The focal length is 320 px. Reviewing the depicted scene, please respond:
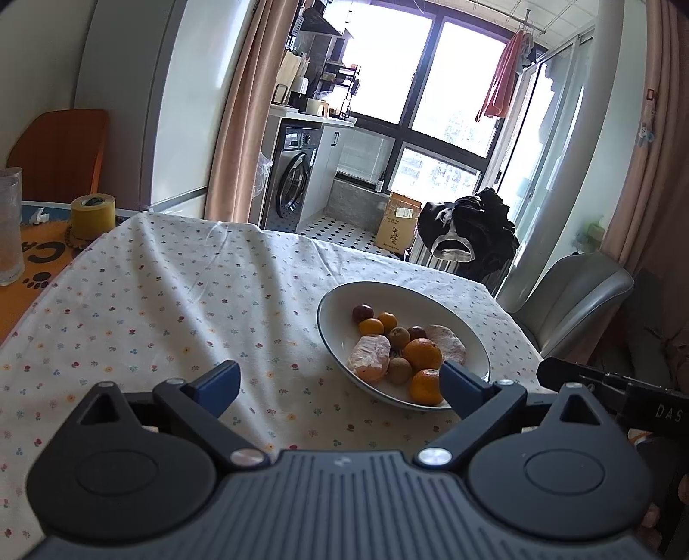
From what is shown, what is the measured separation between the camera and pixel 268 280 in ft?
1.38

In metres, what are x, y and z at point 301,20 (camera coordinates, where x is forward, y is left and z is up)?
(1.266, 0.209, 1.428)

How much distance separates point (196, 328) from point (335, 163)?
102.42 inches

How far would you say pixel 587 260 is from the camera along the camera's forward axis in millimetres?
1006

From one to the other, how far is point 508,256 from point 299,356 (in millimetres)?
1164

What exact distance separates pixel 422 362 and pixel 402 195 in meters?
2.56

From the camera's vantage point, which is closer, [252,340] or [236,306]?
[252,340]

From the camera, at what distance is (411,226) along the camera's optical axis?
2.52 meters

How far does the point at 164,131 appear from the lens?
787mm

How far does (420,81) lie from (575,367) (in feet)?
9.60

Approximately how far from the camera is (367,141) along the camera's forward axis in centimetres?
274.8

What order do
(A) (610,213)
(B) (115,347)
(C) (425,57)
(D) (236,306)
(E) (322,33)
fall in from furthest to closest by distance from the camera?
1. (C) (425,57)
2. (E) (322,33)
3. (A) (610,213)
4. (D) (236,306)
5. (B) (115,347)

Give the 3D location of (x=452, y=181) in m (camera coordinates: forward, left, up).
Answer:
(2.695, -1.021, 0.966)

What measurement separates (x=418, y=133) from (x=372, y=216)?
2.890 ft

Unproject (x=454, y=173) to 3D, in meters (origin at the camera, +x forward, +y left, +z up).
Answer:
(2.658, -1.035, 1.031)

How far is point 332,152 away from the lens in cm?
246.5

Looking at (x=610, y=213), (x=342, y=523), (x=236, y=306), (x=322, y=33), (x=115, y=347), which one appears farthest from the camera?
(x=322, y=33)

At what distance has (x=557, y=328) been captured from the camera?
954 mm

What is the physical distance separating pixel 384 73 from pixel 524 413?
3108 mm

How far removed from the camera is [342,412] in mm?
279

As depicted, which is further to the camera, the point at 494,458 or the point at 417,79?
the point at 417,79

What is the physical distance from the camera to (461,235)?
1255 millimetres

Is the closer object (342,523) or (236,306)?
(342,523)
